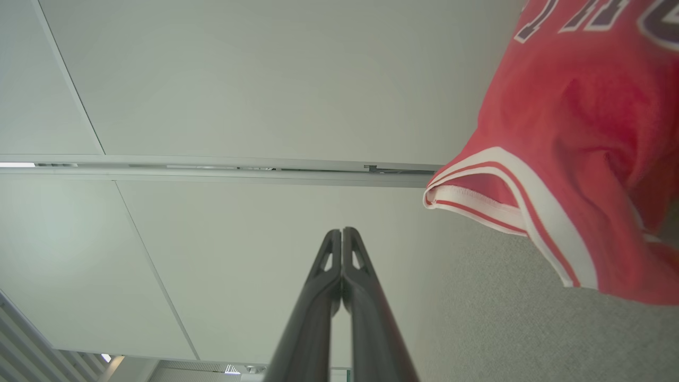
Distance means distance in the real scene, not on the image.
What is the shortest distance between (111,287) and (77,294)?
0.737 ft

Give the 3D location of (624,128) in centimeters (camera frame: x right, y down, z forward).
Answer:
(10.9, -3.1, 9.4)

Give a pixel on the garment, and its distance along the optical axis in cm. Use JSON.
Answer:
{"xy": [577, 159], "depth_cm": 10.3}

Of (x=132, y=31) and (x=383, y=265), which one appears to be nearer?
(x=132, y=31)

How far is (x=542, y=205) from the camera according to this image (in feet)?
0.384

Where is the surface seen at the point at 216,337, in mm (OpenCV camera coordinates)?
(-563, 584, 1196)

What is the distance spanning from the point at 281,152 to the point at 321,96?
7.24 inches

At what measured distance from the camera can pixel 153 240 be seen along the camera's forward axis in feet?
3.042

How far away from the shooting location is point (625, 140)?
0.093 meters

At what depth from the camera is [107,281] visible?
105.5cm

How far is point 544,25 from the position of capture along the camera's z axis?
0.439 feet

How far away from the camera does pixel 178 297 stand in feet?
3.539

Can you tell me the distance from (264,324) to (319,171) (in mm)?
752

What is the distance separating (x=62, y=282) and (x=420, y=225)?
4.922 feet

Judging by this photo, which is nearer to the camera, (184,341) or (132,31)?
(132,31)

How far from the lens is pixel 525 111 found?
0.131m

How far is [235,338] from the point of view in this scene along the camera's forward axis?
1188 millimetres

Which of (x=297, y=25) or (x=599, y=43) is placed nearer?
(x=599, y=43)
